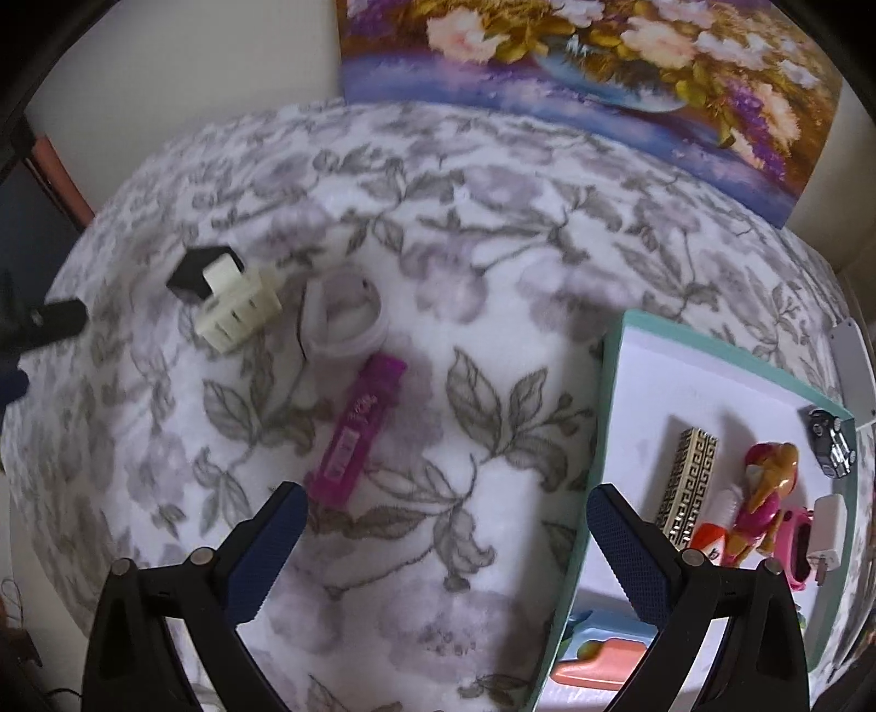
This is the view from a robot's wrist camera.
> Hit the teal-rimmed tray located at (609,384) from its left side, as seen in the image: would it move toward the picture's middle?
no
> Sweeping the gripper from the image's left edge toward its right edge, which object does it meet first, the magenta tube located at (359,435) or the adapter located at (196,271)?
the adapter
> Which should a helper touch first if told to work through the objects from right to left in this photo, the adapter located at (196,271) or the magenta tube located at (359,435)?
the magenta tube
